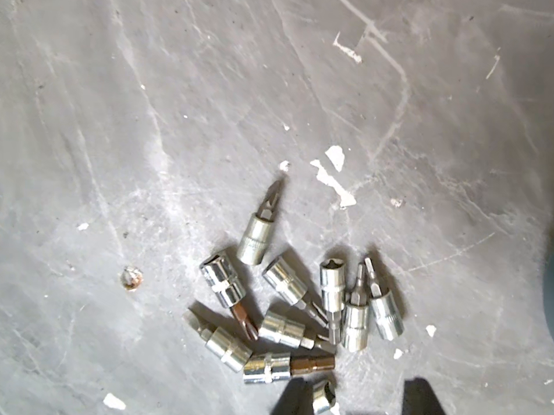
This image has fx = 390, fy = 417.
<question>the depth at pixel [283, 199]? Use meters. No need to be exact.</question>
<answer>~0.17 m</answer>
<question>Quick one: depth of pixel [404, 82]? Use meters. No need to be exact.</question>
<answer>~0.15 m</answer>
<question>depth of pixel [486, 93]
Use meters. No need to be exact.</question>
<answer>~0.14 m</answer>
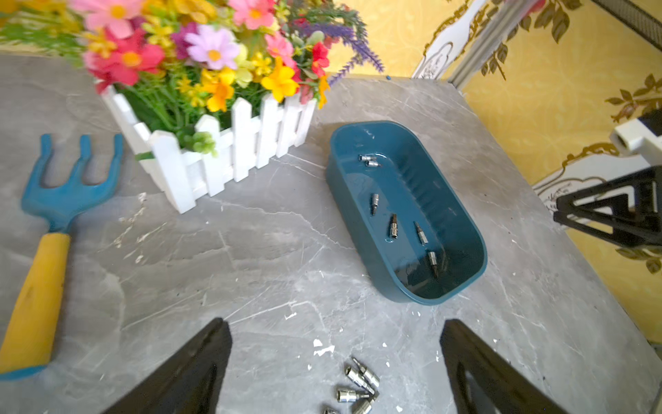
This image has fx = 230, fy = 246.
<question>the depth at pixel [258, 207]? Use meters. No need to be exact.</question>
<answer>~0.30 m</answer>
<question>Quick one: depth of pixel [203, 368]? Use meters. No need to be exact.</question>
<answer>~0.08 m</answer>
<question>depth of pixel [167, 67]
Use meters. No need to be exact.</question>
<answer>~0.16 m</answer>
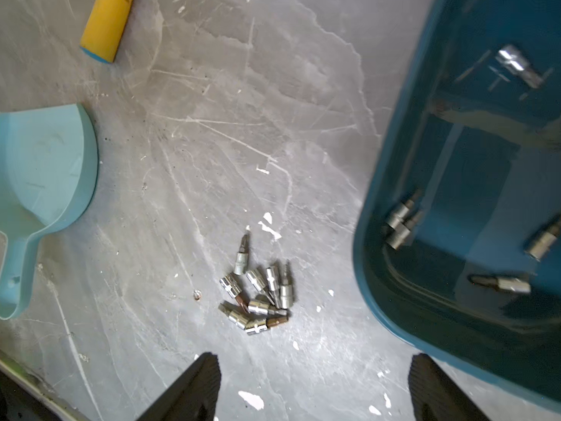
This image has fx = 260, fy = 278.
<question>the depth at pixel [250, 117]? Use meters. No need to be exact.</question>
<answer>~0.24 m</answer>
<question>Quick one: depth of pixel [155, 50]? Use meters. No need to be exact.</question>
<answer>~0.27 m</answer>
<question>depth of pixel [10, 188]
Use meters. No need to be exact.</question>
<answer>~0.34 m</answer>
